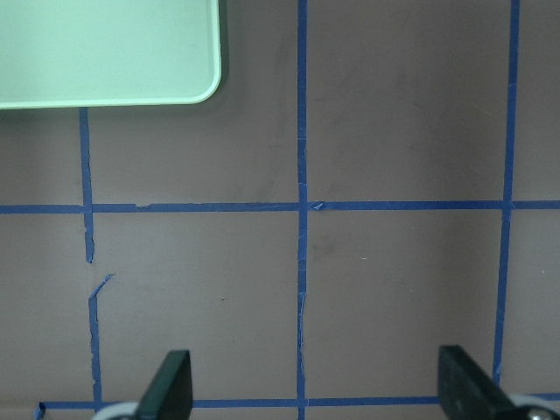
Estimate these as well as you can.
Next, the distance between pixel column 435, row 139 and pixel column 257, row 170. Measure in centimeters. 20.4 centimetres
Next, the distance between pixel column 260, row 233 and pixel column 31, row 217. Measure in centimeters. 26.0 centimetres
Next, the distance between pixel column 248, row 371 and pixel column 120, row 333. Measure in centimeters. 15.7 centimetres
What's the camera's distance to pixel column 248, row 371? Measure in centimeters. 48.6 centimetres
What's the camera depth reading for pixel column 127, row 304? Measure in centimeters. 47.4 centimetres
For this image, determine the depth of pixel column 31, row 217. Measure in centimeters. 46.0 centimetres
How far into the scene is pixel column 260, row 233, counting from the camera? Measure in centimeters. 46.8 centimetres
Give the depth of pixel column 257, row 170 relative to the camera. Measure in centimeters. 45.9 centimetres
